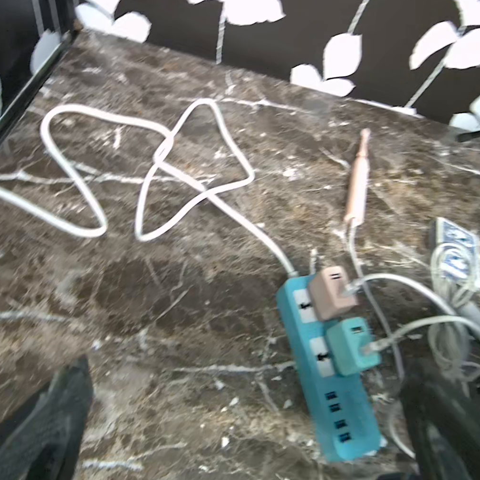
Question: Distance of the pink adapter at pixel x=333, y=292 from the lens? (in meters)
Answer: Approximately 0.315 meters.

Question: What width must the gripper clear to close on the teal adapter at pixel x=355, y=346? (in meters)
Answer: Approximately 0.040 meters.

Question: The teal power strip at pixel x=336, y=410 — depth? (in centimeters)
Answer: Approximately 29.8 centimeters.

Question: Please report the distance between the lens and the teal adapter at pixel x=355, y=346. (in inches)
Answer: Approximately 11.4 inches.

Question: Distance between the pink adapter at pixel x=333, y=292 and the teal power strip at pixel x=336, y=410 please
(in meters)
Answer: Approximately 0.099 meters.

